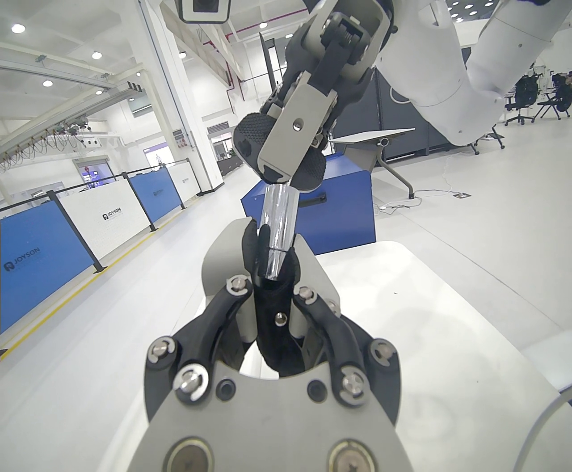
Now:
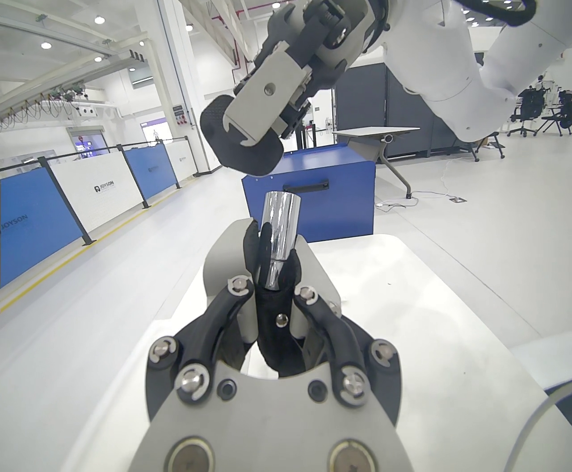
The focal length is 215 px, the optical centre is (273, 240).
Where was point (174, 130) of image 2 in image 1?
[175, 153]
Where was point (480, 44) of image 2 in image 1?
[467, 39]
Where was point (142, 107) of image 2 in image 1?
[143, 135]
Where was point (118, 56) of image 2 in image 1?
[117, 88]
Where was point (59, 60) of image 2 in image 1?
[61, 96]
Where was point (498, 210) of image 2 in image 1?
[504, 201]
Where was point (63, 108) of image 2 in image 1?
[68, 141]
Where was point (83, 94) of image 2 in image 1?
[86, 126]
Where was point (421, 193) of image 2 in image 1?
[424, 192]
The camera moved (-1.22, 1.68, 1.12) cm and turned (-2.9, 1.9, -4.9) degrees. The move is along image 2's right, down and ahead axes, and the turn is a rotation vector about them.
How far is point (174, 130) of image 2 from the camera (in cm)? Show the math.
Match in image 1: (175, 153)
Lens distortion: small
With the camera's turn undone = (175, 153) rotated by (2.9, -1.9, 4.9) degrees = (172, 130)
Disparity in x = 172 - 174 = -2 px, too small to triangulate
Depth by eye: about 518.7 cm
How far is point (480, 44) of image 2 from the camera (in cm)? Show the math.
Match in image 1: (467, 39)
Lens distortion: too large to triangulate
Depth by eye: about 417.2 cm
